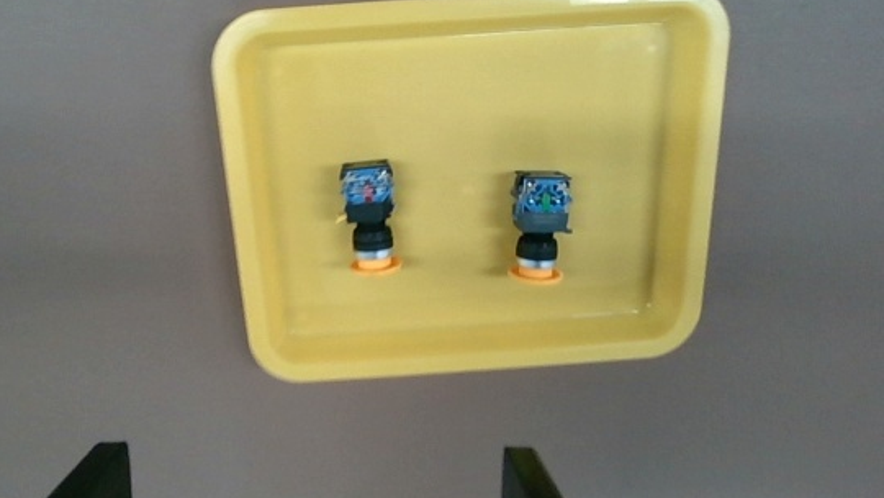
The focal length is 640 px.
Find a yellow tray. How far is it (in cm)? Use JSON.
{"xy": [595, 84], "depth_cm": 43.8}
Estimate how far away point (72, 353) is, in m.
0.486
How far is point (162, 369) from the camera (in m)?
0.493
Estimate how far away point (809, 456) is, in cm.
53.2
